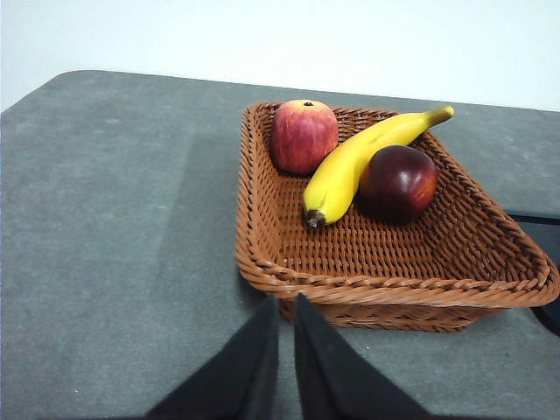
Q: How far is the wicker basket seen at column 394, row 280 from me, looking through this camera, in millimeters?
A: 217 mm.
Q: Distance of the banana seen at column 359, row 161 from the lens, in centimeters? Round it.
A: 37 cm.
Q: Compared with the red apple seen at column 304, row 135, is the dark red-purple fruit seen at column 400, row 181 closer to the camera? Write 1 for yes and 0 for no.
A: 1
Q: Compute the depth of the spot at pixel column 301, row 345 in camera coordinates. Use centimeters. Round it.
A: 10 cm.
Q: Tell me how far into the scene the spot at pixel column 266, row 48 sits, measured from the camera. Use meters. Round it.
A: 0.68 m.
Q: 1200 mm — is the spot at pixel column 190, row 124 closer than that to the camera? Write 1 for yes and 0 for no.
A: 1
